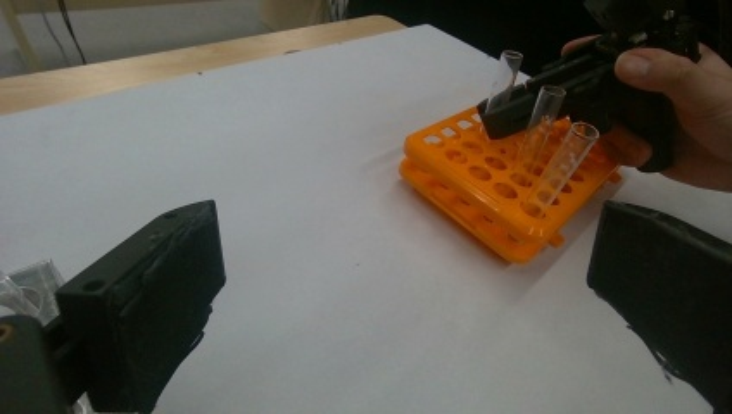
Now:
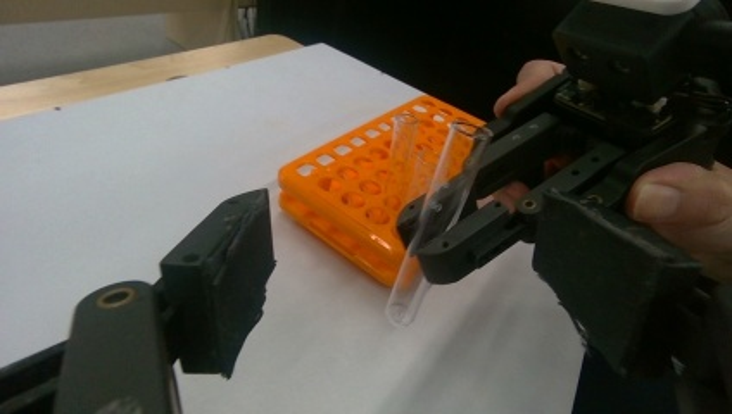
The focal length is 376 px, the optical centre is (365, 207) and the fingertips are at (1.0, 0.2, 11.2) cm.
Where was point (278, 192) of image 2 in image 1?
[401, 159]
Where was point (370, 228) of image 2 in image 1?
[499, 201]
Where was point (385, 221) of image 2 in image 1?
[514, 196]
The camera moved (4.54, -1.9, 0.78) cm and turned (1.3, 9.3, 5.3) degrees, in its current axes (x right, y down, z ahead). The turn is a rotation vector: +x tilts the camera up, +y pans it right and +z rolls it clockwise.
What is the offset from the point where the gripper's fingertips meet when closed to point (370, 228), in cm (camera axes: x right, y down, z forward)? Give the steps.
Match in image 1: (499, 201)
Lens distortion: small
Without the rotation = (499, 201) rotated by (-1.3, -9.3, -5.3) degrees = (433, 201)
Disparity in x = 433 − 370 = 63 px
Pixels from centre = 433 − 365 = 68 px
Depth = (focal length × move right − pixels from centre × move ahead) / disparity = (376 × 4.54 − 68 × 0.78) / 63 = (1707.04 − 53.04) / 63 = 1654 / 63 = 26.3 cm
Right of the camera = (x − centre x) × depth / focal length = (370 − 365) × 26.3 / 376 = 0.3 cm
Down from the camera = (y − centre y) × depth / focal length = (228 − 207) × 26.3 / 376 = 1.5 cm
From the fingertips = (right, down, depth) − fingertips = (0.3, 1.5, 26.3) − (1.0, 0.2, 11.2) = (-0.7, 1.3, 15.1) cm
Would the fingertips close on that exact spot? no
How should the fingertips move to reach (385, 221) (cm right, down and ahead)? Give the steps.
Match in image 1: (514, 196)
Lens distortion: small
Without the rotation = (514, 196) rotated by (-1.3, -9.3, -5.3) degrees = (446, 195)
Disparity in x = 446 − 385 = 61 px
Pixels from centre = 446 − 365 = 81 px
Depth = (focal length × move right − pixels from centre × move ahead) / disparity = (376 × 4.54 − 81 × 0.78) / 61 = (1707.04 − 63.18) / 61 = 1643.86 / 61 = 26.9 cm
Right of the camera = (x − centre x) × depth / focal length = (385 − 365) × 26.9 / 376 = 1.4 cm
Down from the camera = (y − centre y) × depth / focal length = (221 − 207) × 26.9 / 376 = 1.0 cm
From the fingertips = (right, down, depth) − fingertips = (1.4, 1.0, 26.9) − (1.0, 0.2, 11.2) = (0.4, 0.8, 15.7) cm
Would the fingertips close on that exact spot? no
